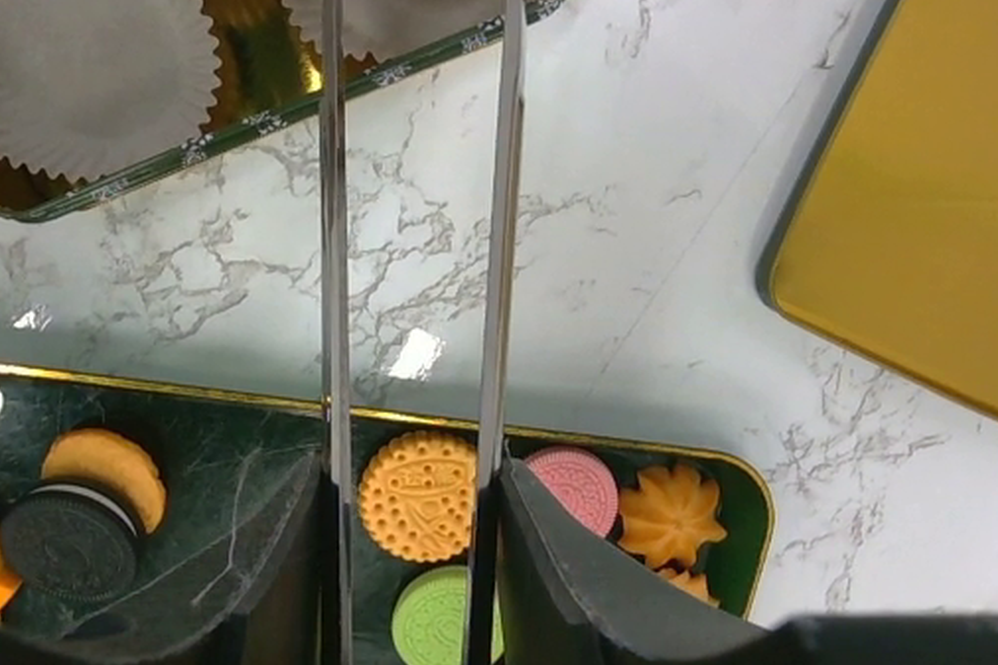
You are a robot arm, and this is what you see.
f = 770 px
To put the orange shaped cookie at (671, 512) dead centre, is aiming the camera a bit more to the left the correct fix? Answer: No.
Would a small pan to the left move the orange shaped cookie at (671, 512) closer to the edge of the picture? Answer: Yes.
